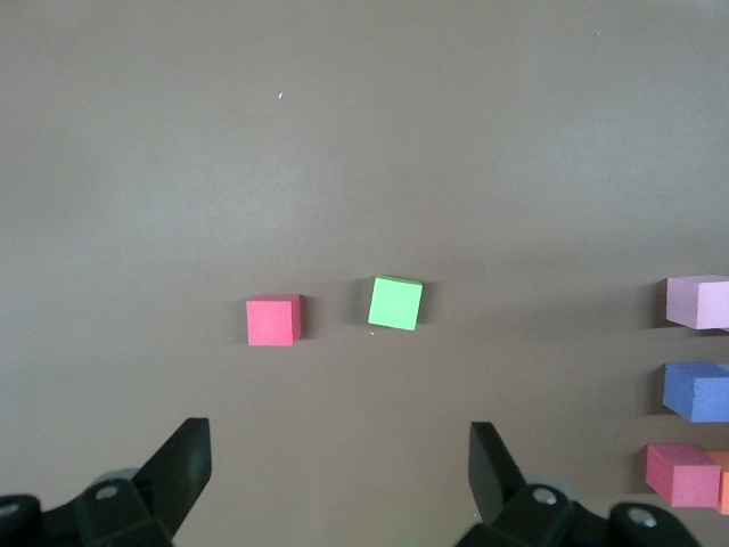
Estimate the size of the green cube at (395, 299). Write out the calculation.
Real span ≈ 6.1 cm
Edge pixels: (391, 326), (399, 279)
Span in the image = √((399 - 391)² + (326 - 279)²) = 48 px
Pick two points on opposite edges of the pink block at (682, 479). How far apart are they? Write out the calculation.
Real span ≈ 8.2 cm
Edge pixels: (682, 506), (684, 445)
Span in the image = √((684 - 682)² + (506 - 445)²) = 61 px
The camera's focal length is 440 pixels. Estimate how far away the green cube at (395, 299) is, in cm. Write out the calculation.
Distance from the camera = focal length · real span / span in the image = 440 · 6.1 / 48 = 55.9 cm
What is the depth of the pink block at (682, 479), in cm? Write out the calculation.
Distance from the camera = focal length · real span / span in the image = 440 · 8.2 / 61 = 59.1 cm
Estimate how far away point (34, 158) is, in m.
0.62
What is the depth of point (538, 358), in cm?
62.7
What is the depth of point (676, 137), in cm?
58.2
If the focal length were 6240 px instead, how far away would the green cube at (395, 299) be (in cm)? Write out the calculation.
Distance from the camera = focal length · real span / span in the image = 6240 · 6.1 / 48 = 793.0 cm
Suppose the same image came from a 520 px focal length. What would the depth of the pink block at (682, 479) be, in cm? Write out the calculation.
Distance from the camera = focal length · real span / span in the image = 520 · 8.2 / 61 = 69.9 cm
